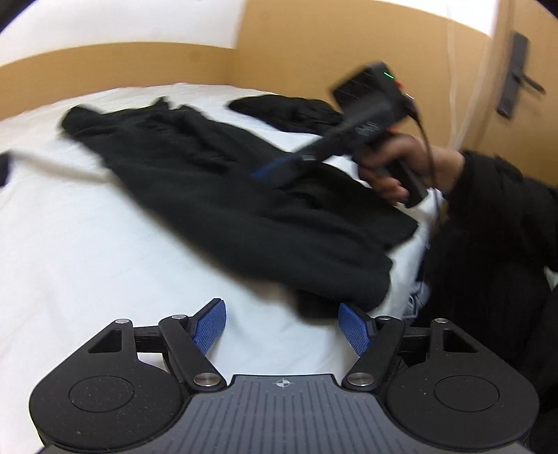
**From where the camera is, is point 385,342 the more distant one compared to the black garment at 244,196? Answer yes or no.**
no

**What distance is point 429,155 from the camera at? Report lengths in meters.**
~0.248 meters

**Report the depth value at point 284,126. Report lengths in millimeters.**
~535 millimeters

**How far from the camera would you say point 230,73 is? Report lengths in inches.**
~44.9 inches

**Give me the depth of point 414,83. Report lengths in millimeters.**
~700 millimeters

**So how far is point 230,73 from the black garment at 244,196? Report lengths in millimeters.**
~1246 millimeters

